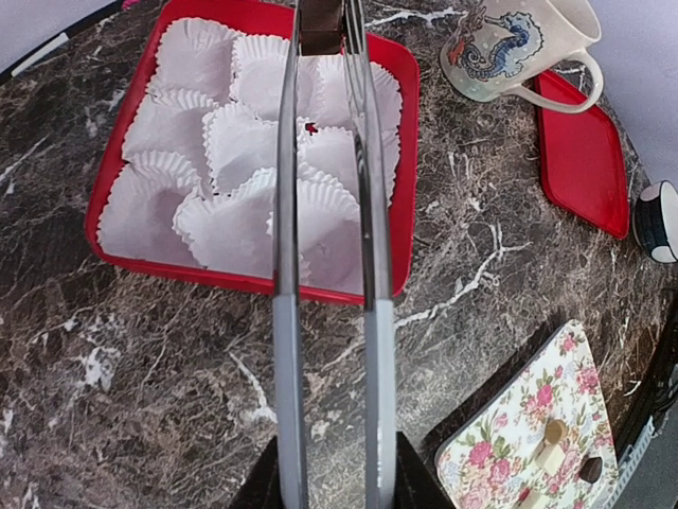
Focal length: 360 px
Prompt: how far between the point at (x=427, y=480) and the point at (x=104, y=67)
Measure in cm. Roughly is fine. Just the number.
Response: 32

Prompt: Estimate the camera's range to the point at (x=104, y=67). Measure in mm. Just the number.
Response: 221

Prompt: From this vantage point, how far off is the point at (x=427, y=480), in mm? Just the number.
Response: 65

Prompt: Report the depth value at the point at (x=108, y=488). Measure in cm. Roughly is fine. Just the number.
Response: 19

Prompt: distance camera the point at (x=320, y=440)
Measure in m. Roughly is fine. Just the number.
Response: 0.24

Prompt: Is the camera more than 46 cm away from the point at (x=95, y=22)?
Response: nope

